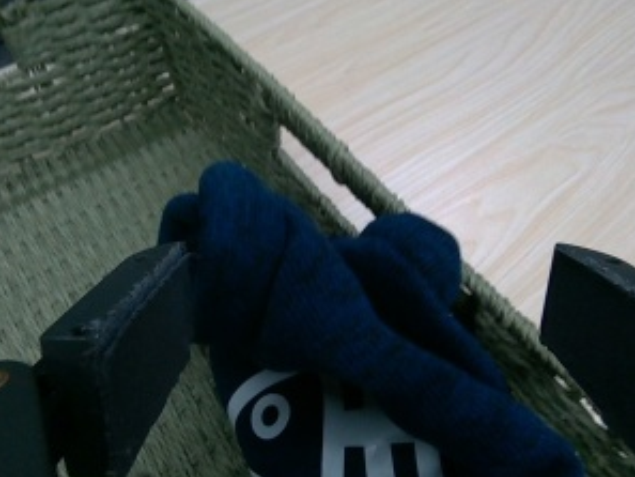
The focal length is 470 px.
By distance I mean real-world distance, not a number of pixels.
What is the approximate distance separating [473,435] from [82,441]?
10.9 cm

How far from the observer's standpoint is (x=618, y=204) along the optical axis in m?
0.328

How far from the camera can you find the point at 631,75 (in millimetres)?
404

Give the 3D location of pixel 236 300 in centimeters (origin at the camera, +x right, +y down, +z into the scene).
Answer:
(-2.4, 1.9, 14.0)

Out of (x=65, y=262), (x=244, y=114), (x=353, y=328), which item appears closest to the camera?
(x=353, y=328)

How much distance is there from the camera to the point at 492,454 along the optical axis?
0.441ft

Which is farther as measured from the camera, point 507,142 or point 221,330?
point 507,142

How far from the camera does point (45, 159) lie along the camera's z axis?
13.23 inches

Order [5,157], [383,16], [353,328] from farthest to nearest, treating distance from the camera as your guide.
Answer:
[383,16] > [5,157] > [353,328]

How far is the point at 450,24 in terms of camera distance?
0.439 meters

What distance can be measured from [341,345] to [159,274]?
0.236 ft

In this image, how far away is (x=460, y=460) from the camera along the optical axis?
14.0cm

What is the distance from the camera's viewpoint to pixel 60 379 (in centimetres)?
6.4

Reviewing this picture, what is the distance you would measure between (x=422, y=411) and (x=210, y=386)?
0.491ft

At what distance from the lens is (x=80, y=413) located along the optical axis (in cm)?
6.5

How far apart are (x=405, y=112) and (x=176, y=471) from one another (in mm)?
296

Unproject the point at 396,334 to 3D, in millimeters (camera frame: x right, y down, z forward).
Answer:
(24, 30, 142)

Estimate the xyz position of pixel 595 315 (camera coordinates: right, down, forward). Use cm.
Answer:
(4.9, 1.4, 8.1)

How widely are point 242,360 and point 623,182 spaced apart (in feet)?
1.045

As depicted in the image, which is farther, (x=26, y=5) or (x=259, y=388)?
(x=26, y=5)

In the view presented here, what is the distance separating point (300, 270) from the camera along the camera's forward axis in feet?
0.462

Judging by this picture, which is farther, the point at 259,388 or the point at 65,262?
the point at 65,262

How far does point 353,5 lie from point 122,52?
0.239m
